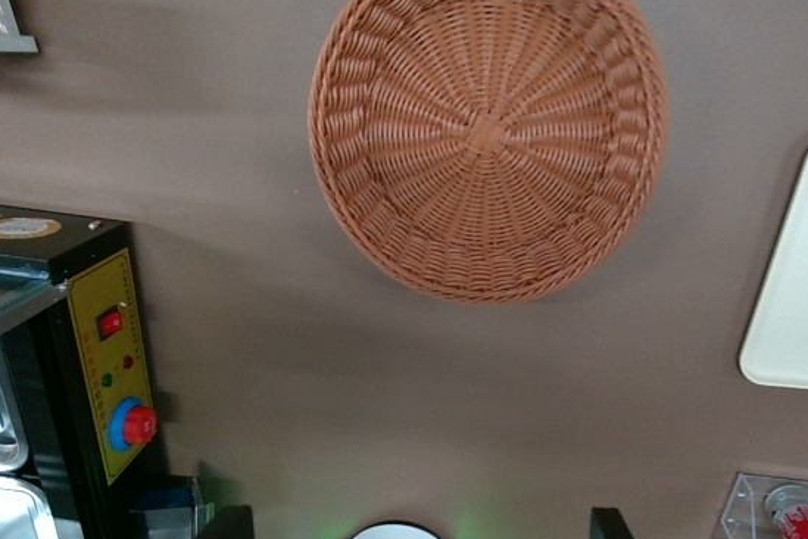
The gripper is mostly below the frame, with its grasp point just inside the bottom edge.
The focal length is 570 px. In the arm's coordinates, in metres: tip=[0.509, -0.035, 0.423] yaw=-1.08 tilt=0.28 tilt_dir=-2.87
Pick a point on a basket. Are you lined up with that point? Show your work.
Basket: at (487, 127)
Going straight down, the gripper lands at: (479, 202)
Gap right in the picture: about 0.008 m
Gap up in the picture: about 0.067 m
Picture right, in the arm's axes = (cos(yaw), sin(yaw)) = (cos(-1.08), sin(-1.08)) = (0.471, -0.882)
Picture up, in the arm's axes = (-sin(yaw), cos(yaw)) = (0.882, 0.471)
Move = gap right * picture right + gap up * picture up = 0.008 * (0.471, -0.882) + 0.067 * (0.882, 0.471) = (0.063, 0.025) m
Goal = tip + move = (0.509, -0.035) + (0.063, 0.025) = (0.572, -0.010) m
Distance to move = sqrt(0.063^2 + 0.025^2) = 0.068 m
Lined up (within 0.02 m)? 0.068 >= 0.02, so no
